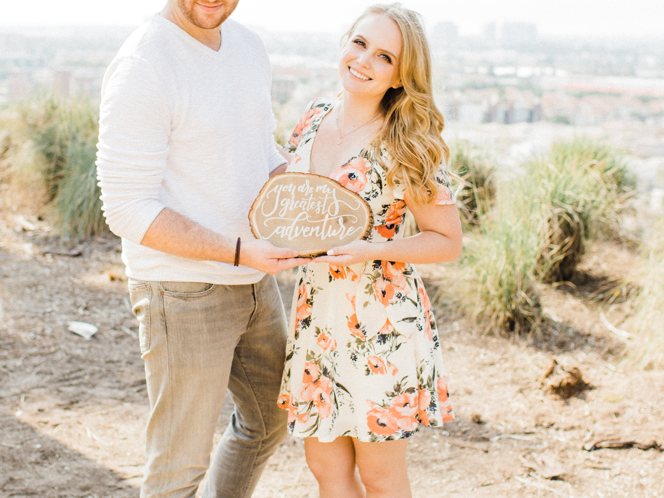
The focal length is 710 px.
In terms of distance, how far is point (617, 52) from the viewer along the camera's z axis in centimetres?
1296

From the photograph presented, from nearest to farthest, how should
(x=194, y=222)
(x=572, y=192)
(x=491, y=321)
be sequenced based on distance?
1. (x=194, y=222)
2. (x=491, y=321)
3. (x=572, y=192)

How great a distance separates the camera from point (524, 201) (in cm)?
508

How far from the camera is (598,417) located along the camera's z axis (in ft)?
12.0

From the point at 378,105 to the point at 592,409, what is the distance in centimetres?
237

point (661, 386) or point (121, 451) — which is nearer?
point (121, 451)

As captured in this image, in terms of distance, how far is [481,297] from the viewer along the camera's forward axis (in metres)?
4.61

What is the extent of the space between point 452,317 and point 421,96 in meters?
3.04

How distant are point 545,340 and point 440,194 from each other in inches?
112

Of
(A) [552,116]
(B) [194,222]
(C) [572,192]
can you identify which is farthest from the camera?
(A) [552,116]

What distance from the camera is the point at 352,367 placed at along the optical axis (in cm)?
199

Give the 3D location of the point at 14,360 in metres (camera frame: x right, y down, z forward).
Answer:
(-1.79, 0.63, 3.93)

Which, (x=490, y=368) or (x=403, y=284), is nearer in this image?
(x=403, y=284)

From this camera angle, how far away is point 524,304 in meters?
4.60

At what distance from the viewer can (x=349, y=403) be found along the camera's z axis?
6.53 feet

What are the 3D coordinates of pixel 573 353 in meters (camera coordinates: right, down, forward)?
(1.45, 0.63, 4.40)

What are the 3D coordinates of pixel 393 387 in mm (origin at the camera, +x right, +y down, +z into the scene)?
(170, 383, 1999)

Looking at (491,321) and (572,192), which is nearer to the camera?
(491,321)

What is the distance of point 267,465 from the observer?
3.20 m

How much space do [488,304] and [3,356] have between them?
116 inches

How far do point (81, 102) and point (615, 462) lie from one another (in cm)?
624

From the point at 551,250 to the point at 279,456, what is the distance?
2918 mm

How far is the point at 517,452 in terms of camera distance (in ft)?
11.0
